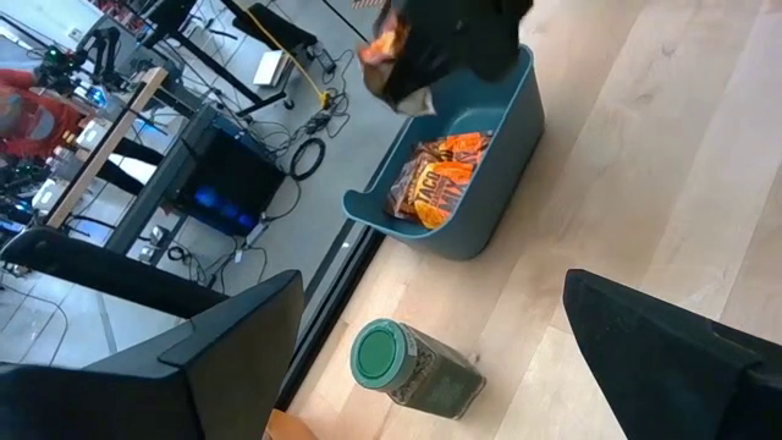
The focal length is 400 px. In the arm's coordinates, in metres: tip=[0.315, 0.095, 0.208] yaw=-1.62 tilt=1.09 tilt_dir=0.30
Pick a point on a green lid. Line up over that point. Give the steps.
Green lid: at (403, 366)
Where the gripper would land: (595, 422)
Offset right in the image ≈ -0.084 m
Offset up in the image ≈ 0.025 m
Image right, in the arm's axes = (cos(yaw), sin(yaw)) = (cos(-1.62), sin(-1.62)) = (-0.049, -0.999)
Image up, in the arm's axes = (-sin(yaw), cos(yaw)) = (0.999, -0.049)
Move = offset right × image right + offset up × image up = -0.084 × (-0.049, -0.999) + 0.025 × (0.999, -0.049) = (0.029, 0.083) m
Goal = tip + move = (0.315, 0.095) + (0.029, 0.083) = (0.344, 0.178) m
Distance to move = √(0.029² + 0.083²) = 0.088 m
Lined up to begin with (within 0.02 m)? 0.088 ≥ 0.02, so no
